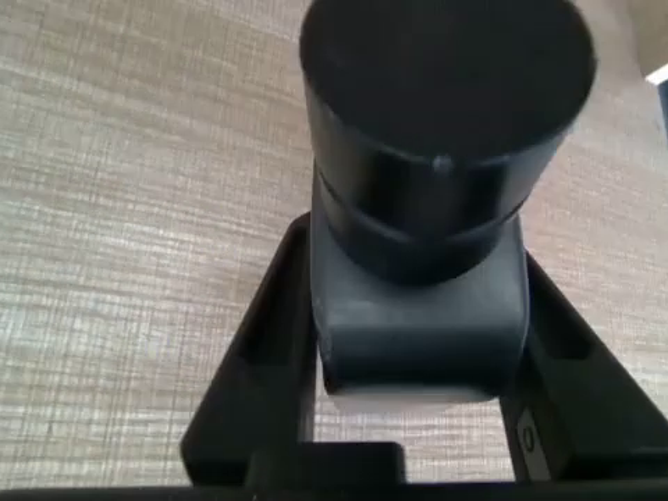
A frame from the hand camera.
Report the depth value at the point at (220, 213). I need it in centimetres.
About 16.0 centimetres.
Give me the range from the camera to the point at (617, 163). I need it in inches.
About 10.5 inches.
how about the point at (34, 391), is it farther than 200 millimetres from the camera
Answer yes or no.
No.
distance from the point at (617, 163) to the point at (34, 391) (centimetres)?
About 30.6 centimetres.
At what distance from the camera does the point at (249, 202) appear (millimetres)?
About 165 millimetres.
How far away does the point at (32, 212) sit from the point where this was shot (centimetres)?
About 13.7 centimetres.
